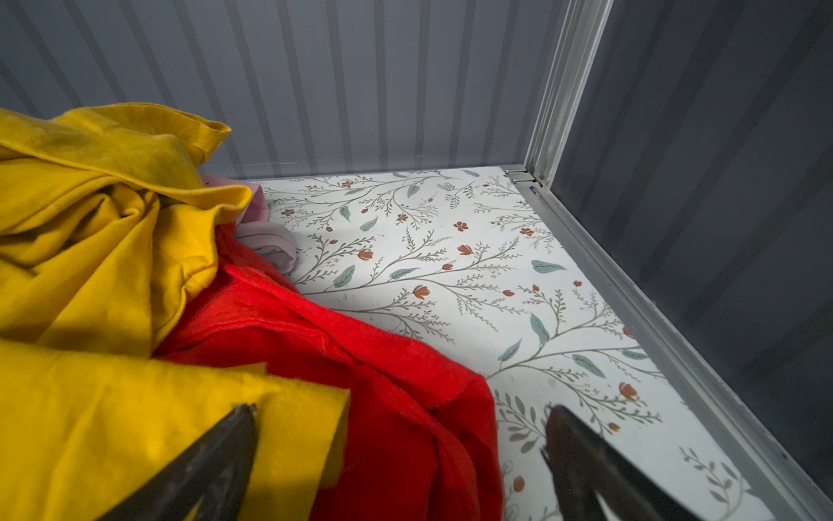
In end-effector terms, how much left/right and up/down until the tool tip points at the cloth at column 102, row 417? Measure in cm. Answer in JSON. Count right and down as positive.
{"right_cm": -9, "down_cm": -1}
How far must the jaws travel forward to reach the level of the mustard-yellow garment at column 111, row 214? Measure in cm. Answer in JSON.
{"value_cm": 8}
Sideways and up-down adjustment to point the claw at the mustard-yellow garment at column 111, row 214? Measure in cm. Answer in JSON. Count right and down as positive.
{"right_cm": -15, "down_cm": -4}
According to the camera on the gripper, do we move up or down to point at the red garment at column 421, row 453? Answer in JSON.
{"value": "down"}
